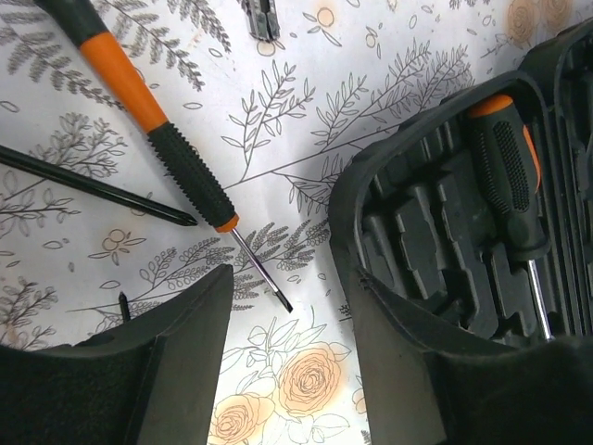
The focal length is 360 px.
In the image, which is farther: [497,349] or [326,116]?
[326,116]

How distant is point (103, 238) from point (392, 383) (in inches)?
4.28

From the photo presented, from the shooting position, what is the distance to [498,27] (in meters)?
0.213

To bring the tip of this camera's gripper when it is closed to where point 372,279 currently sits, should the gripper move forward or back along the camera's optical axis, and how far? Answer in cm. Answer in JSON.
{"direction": "back", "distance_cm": 2.4}

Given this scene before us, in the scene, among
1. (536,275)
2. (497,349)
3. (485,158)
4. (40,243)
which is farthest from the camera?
(536,275)

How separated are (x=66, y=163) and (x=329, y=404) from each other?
167mm

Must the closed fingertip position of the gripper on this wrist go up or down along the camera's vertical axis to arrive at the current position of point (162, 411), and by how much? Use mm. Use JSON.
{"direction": "down", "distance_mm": 20}

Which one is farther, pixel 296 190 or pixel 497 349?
pixel 296 190

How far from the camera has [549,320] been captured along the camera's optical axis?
0.784 ft

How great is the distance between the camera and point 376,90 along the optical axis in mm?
178

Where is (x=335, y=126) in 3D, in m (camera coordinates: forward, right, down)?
(0.170, 0.017, -0.048)

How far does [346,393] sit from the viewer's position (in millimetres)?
197

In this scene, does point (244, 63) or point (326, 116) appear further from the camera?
point (326, 116)

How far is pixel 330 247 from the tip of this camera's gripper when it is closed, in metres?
0.035

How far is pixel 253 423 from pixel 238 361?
0.035 meters

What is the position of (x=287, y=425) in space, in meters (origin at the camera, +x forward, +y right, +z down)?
(0.181, -0.006, 0.100)

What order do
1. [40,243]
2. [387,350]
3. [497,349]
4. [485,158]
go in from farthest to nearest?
[485,158] > [40,243] > [387,350] > [497,349]

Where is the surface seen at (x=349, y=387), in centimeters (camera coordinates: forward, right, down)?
(19.8, 2.8, 8.8)

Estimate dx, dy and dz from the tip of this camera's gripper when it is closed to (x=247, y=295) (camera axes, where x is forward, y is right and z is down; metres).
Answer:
(0.011, -0.019, 0.011)

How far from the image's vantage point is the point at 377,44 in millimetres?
174

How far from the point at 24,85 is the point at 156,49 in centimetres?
4.4

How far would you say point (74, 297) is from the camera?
0.420 ft

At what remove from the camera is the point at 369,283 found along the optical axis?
120mm

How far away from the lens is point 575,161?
0.216 m

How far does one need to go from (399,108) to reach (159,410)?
17.1 cm

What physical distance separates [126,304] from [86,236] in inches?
1.14

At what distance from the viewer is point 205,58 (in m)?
0.138
